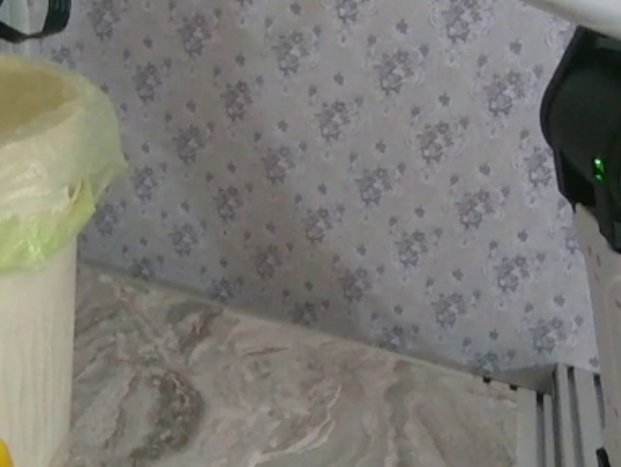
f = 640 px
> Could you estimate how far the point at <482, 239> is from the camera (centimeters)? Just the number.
70.9
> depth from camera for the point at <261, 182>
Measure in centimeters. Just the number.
76.5
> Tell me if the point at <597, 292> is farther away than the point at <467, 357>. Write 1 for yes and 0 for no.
0
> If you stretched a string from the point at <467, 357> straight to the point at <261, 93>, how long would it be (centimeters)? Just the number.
39.7
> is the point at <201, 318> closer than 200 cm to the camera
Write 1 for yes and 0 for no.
1
